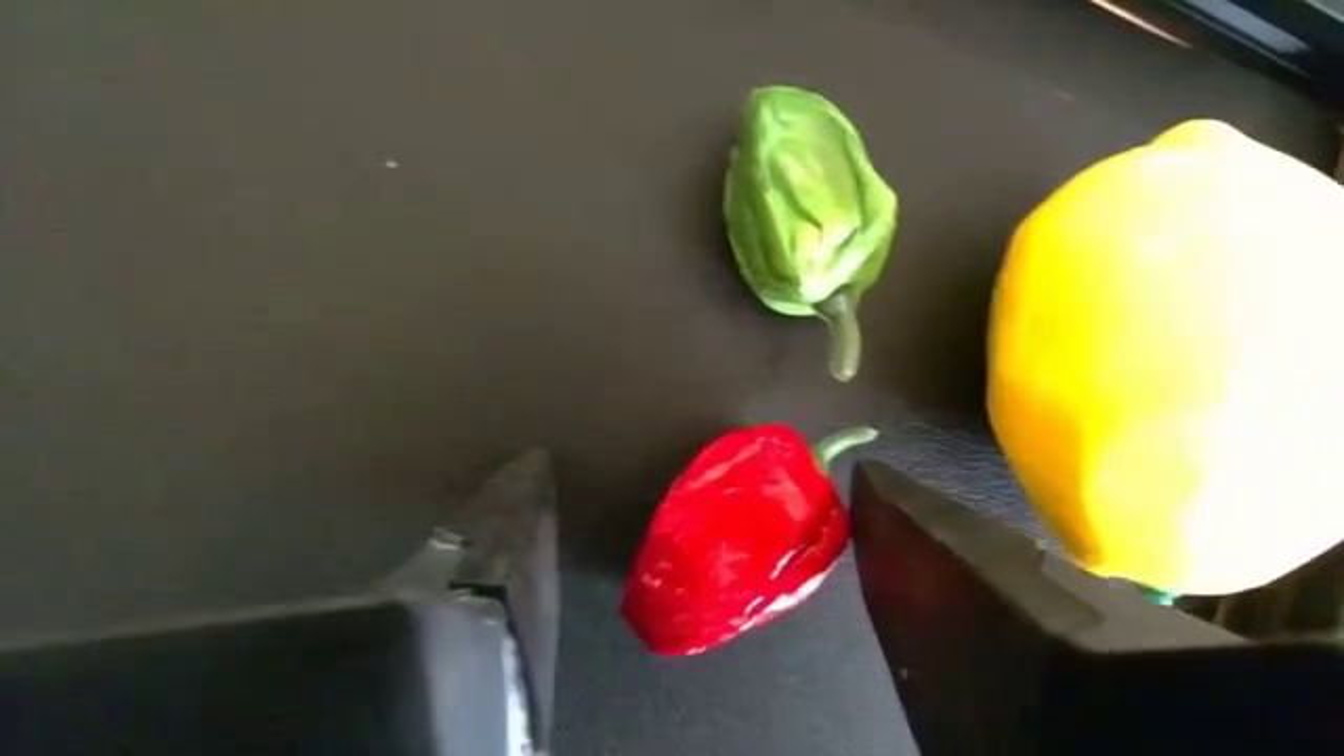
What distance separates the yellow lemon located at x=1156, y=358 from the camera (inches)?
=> 4 in
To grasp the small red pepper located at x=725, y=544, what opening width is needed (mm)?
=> 26 mm
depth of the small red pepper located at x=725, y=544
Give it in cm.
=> 9 cm
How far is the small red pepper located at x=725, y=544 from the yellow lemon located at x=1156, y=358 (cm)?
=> 6 cm
